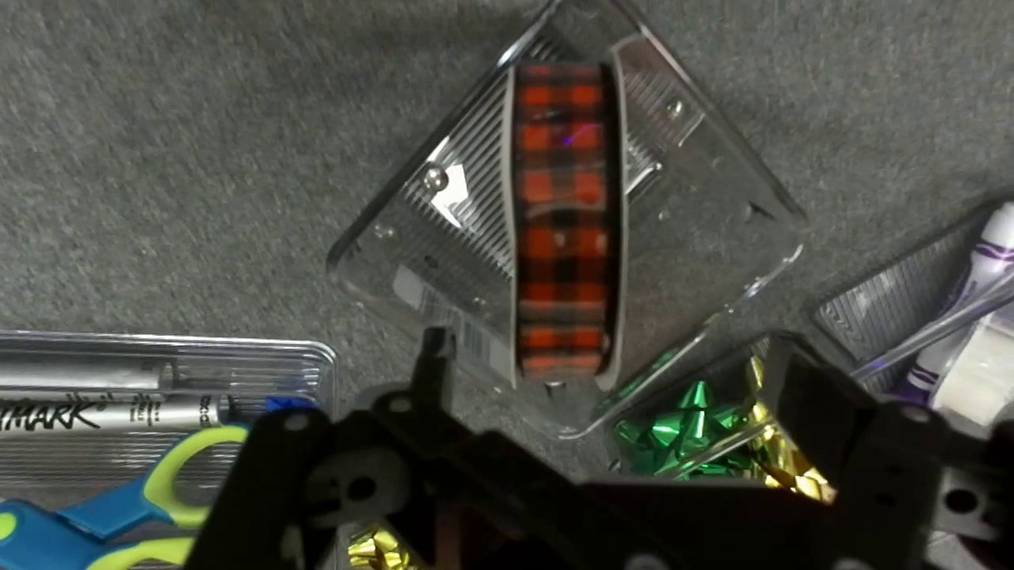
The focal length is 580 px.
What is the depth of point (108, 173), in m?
0.207
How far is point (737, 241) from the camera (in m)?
0.252
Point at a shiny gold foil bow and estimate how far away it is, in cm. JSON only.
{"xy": [783, 469], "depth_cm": 25.0}
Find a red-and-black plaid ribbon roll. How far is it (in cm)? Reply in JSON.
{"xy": [565, 117], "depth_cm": 13.1}
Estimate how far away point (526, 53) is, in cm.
19.8
